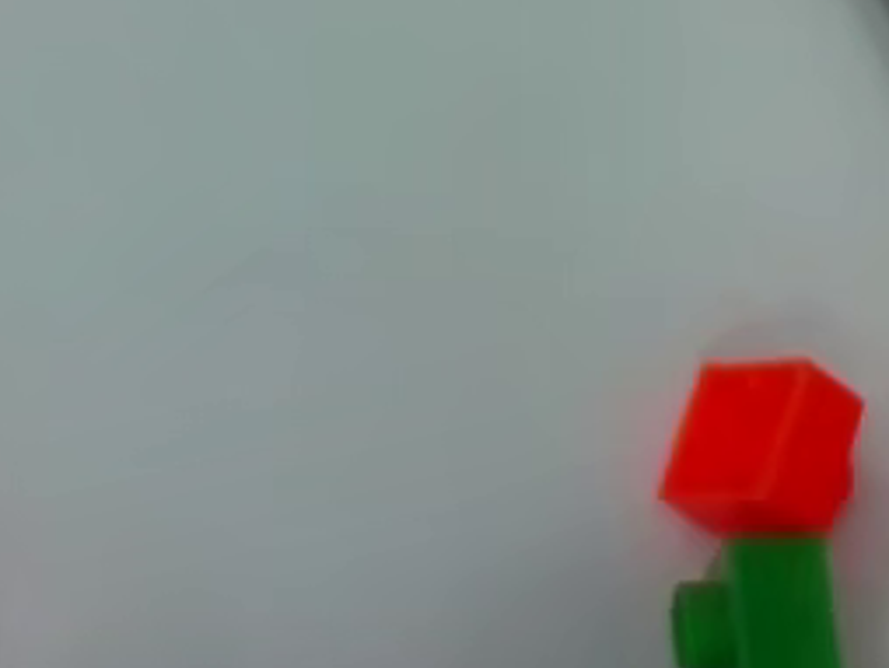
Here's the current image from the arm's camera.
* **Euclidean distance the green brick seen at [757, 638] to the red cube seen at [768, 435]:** 2.0 cm
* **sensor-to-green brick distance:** 20.6 cm
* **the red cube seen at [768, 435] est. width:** 1.8 cm
